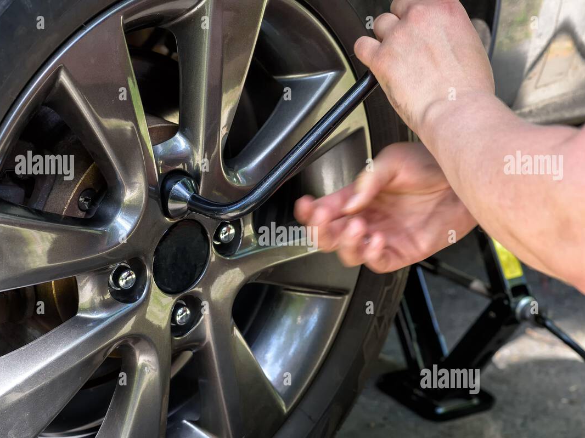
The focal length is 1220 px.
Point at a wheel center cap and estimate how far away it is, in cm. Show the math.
Position in the image: (180, 256)
Edge pixels: (166, 292), (195, 222)
Apparent size = √((195 - 166)² + (292 - 222)²) = 76 px
Physical size ≈ 6.7 cm
Depth = focal length × physical size / apparent size = 1220 × 6.7 / 76 = 107.6 cm
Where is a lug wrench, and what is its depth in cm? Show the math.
Position in the image: (275, 179)
Edge pixels: (170, 217), (376, 85)
Apparent size = √((376 - 170)² + (217 - 85)²) = 245 px
Physical size ≈ 19.9 cm
Depth = focal length × physical size / apparent size = 1220 × 19.9 / 245 = 99.1 cm
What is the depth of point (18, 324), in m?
1.051
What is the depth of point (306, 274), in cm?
123.5
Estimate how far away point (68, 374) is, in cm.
100.7
